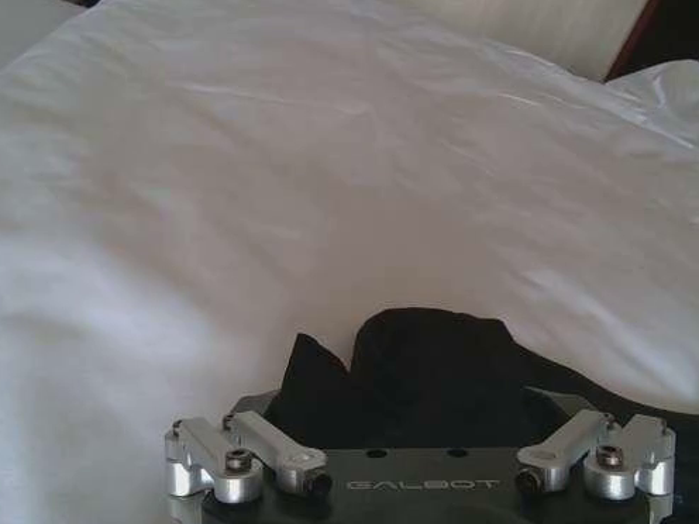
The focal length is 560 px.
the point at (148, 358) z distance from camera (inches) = 8.9
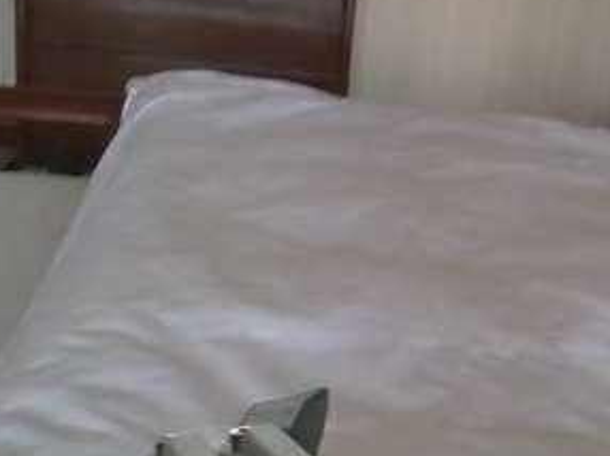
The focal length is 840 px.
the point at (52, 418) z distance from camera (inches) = 20.2
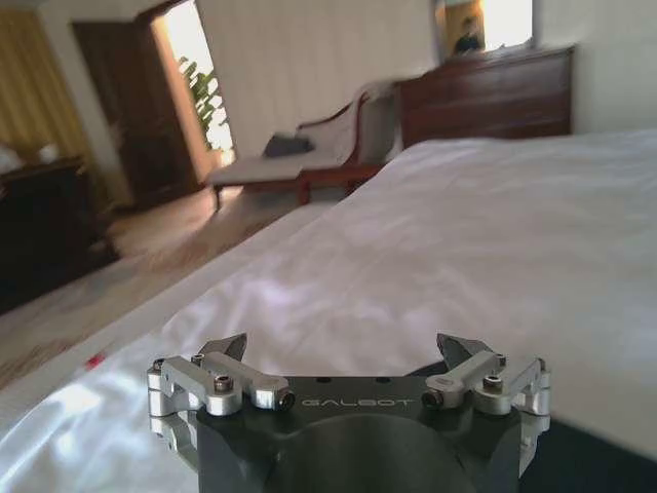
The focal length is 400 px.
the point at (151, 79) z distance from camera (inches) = 175.8
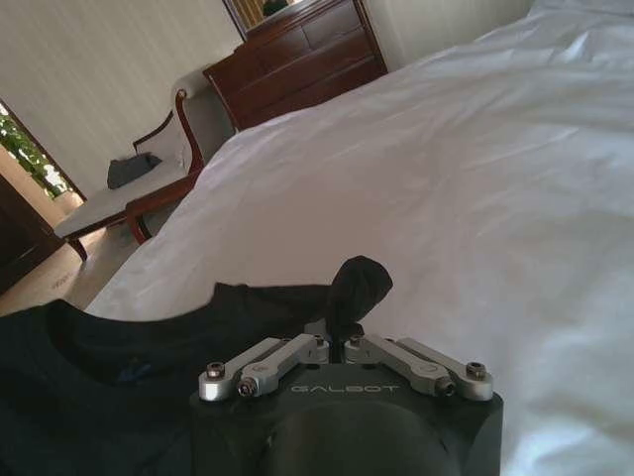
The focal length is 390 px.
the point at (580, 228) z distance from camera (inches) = 13.5
